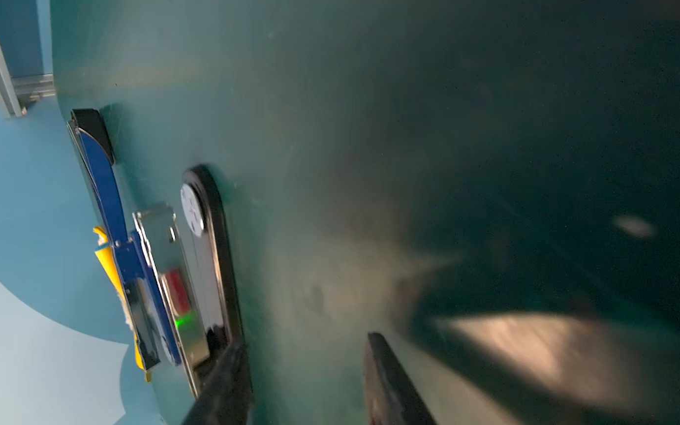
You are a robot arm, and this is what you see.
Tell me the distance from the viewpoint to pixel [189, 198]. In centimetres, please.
roughly 17.1 centimetres
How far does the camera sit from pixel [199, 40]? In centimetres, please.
roughly 12.9 centimetres
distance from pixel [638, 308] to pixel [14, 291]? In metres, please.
roughly 0.878 metres
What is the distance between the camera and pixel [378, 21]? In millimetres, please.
roughly 72 millimetres
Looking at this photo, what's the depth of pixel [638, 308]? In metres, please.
roughly 0.061 metres
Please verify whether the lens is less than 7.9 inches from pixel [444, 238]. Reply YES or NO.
YES
